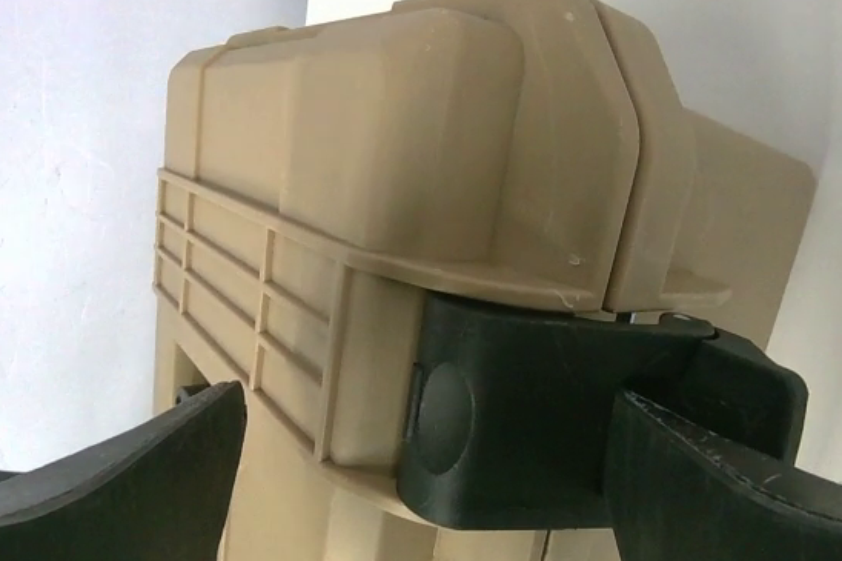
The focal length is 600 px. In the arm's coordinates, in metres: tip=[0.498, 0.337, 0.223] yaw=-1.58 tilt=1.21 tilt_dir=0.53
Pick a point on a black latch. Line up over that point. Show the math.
Black latch: pixel (538, 398)
Where the gripper would land: (415, 393)
Gap right in the picture: about 0.032 m
Gap up in the picture: about 0.000 m
Picture right, in the arm's axes = (cos(yaw), sin(yaw)) = (cos(-1.58), sin(-1.58)) = (-0.009, -1.000)
Picture up, in the arm's axes = (-sin(yaw), cos(yaw)) = (1.000, -0.009)
Move = gap right * picture right + gap up * picture up = 0.032 * (-0.009, -1.000) + 0.000 * (1.000, -0.009) = (0.000, -0.032) m
Goal = tip + move = (0.498, 0.337) + (0.000, -0.032) = (0.498, 0.305) m
Length of the move = sqrt(0.000^2 + (-0.032)^2) = 0.032 m
Lined up to begin with (within 0.02 m)? 0.032 >= 0.02, so no
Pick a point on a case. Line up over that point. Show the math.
Case: pixel (383, 122)
Where the gripper would land: (415, 393)
Gap right in the picture: about 0.013 m, ignoring height (the point only appears left of the landing spot because of the viewpoint)
Gap up in the picture: about 0.060 m
Picture right, in the arm's axes = (cos(yaw), sin(yaw)) = (cos(-1.58), sin(-1.58)) = (-0.009, -1.000)
Picture up, in the arm's axes = (-sin(yaw), cos(yaw)) = (1.000, -0.009)
Move = gap right * picture right + gap up * picture up = 0.013 * (-0.009, -1.000) + 0.060 * (1.000, -0.009) = (0.060, -0.014) m
Goal = tip + move = (0.498, 0.337) + (0.060, -0.014) = (0.558, 0.323) m
Length of the move = sqrt(0.060^2 + (-0.014)^2) = 0.062 m
Lined up to begin with (within 0.02 m)? 0.062 >= 0.02, so no
